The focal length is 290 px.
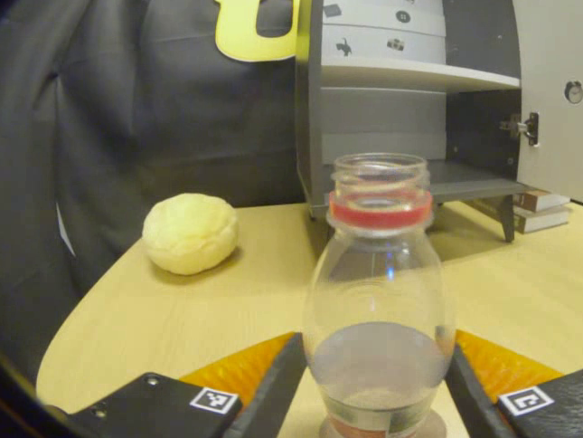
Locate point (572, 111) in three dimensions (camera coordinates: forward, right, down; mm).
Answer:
(217, 358, -158)

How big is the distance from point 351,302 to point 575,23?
0.477 metres

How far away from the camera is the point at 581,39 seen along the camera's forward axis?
153 millimetres

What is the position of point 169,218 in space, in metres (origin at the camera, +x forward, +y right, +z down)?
(0.413, -0.187, 0.003)

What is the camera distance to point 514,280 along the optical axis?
0.317m

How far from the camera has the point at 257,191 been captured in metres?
0.775

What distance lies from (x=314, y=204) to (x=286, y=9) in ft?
2.300

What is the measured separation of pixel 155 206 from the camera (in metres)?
0.473

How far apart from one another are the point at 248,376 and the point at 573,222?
73.3 centimetres

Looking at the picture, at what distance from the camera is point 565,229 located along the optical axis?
0.410 m

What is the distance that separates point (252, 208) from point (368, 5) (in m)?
0.660

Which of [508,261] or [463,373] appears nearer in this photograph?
[463,373]

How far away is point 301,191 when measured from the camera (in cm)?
78.1

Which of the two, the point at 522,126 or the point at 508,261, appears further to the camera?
the point at 508,261

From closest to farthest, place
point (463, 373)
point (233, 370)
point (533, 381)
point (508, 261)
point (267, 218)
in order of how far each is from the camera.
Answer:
1. point (533, 381)
2. point (463, 373)
3. point (233, 370)
4. point (508, 261)
5. point (267, 218)

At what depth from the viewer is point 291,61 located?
0.659 metres

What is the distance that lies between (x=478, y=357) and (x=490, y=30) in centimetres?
63.2

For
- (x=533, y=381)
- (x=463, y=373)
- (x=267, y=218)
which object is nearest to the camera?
(x=533, y=381)

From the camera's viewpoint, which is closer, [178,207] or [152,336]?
[152,336]

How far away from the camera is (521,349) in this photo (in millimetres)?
201

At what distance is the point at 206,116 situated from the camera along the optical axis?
697 millimetres

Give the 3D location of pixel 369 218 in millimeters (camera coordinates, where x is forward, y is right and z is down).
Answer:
(92, 25, 0)

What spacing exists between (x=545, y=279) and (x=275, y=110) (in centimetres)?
72.1
